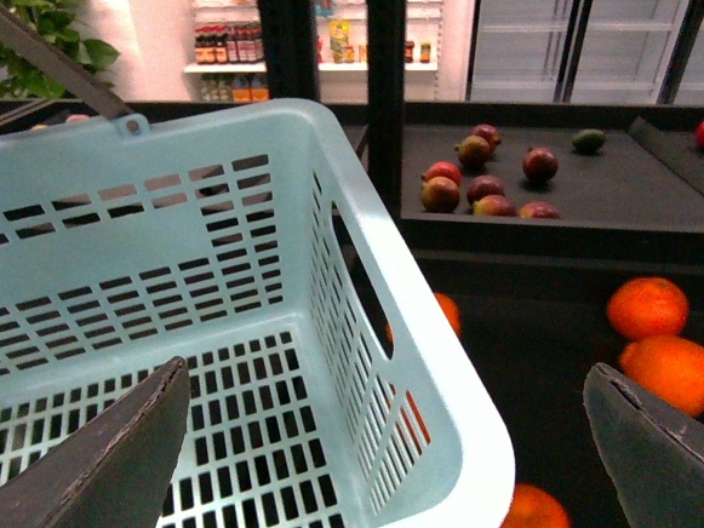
the point at (164,418) depth estimate (centimeters): 9
the point at (687,436) z distance from camera (centimeters): 8
the point at (244,168) depth estimate (centimeters): 34
the point at (467,443) vs the point at (305,339) closest: point at (467,443)
